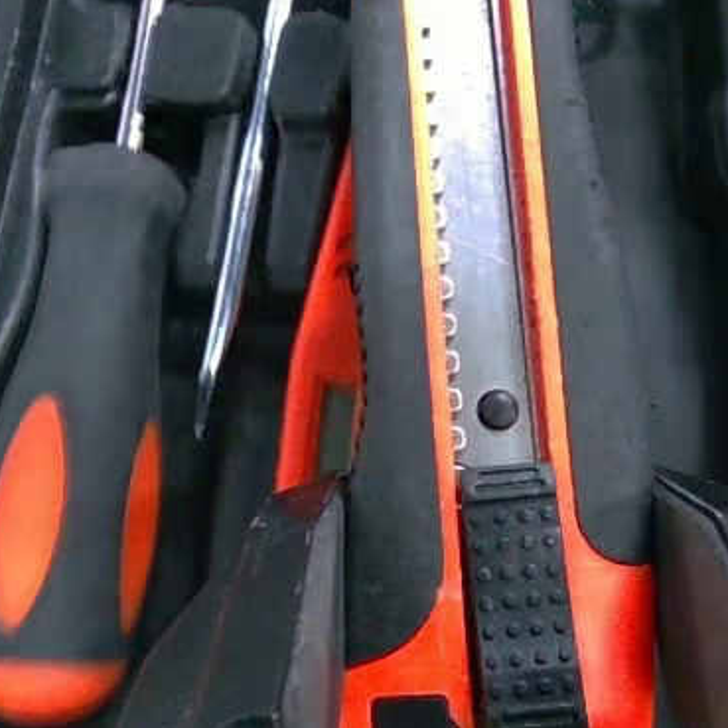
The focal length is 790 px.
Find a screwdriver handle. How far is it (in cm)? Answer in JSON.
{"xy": [66, 551], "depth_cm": 10.6}
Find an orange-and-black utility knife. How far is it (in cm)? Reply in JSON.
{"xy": [472, 375], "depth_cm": 10.0}
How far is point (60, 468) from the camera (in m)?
0.108
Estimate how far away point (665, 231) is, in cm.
13.2
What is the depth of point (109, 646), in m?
0.105
